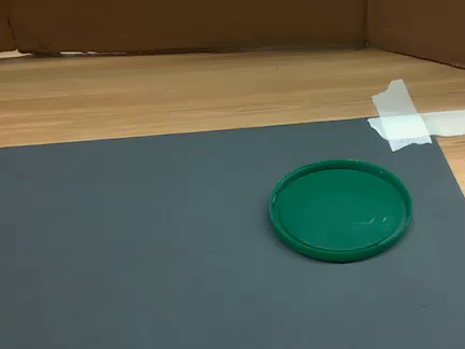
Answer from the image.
Operator: To pick up the green lid, how wide is it across? A rough figure will do.
Robot: 3 inches
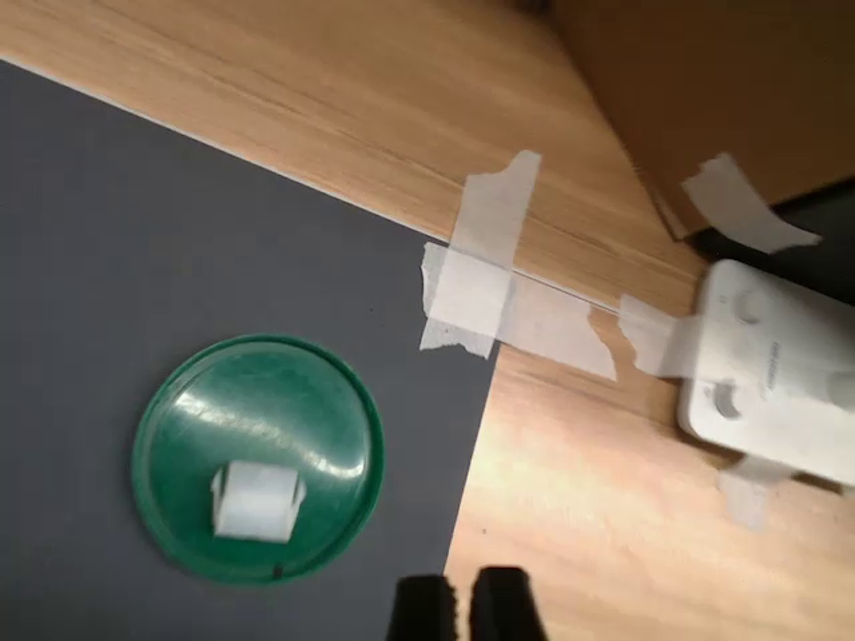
Operator: To pick up the lid, how wide is it across? A rough figure will do.
Robot: 3 inches
